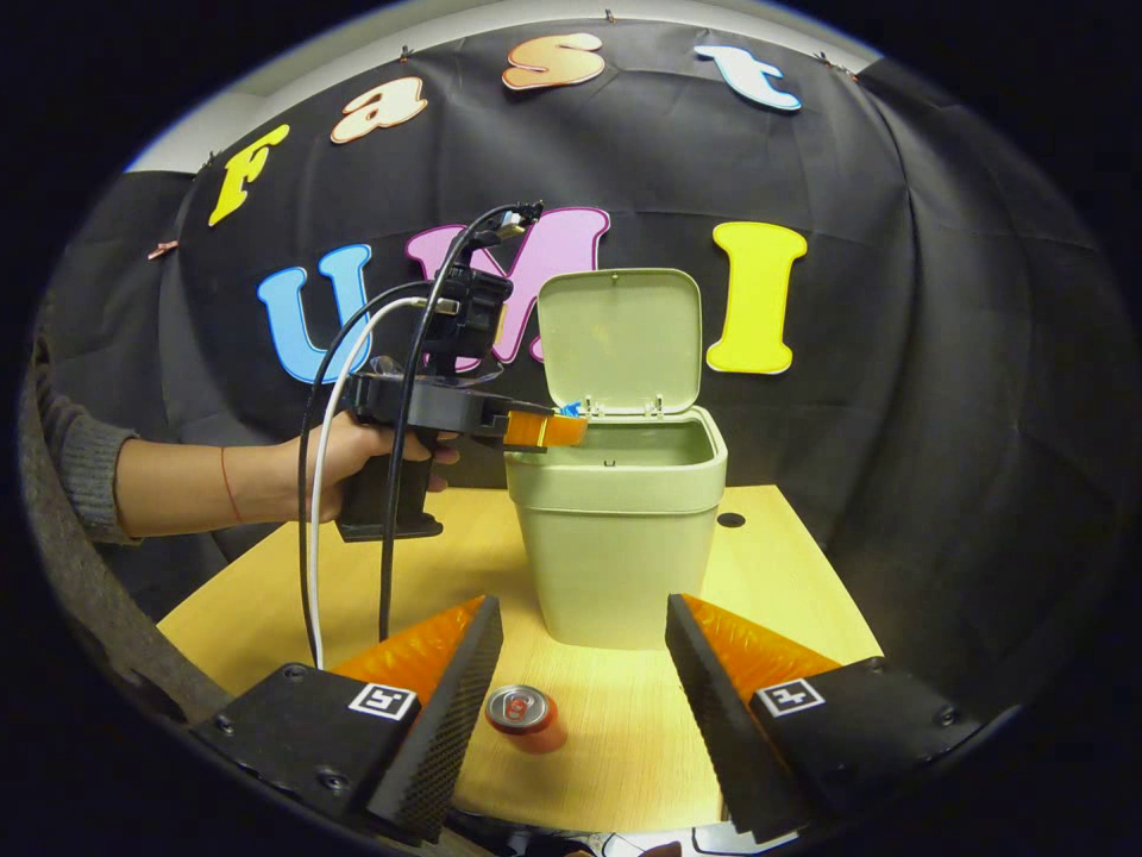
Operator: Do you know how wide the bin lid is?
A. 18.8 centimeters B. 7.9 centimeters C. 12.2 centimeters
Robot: A.
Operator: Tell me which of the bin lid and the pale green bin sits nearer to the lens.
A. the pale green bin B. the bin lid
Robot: A.
